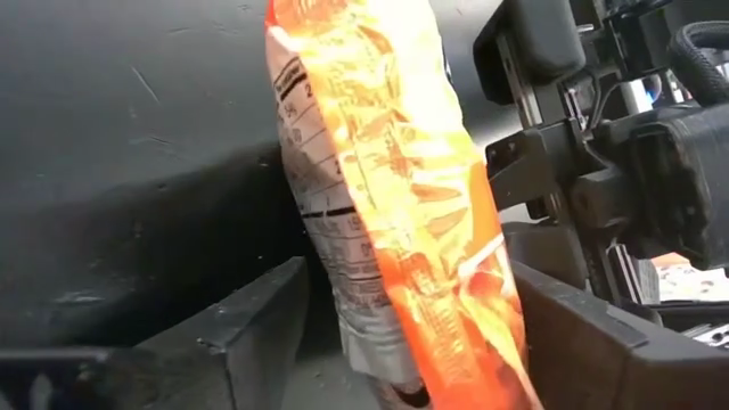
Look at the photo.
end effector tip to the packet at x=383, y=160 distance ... 51 mm
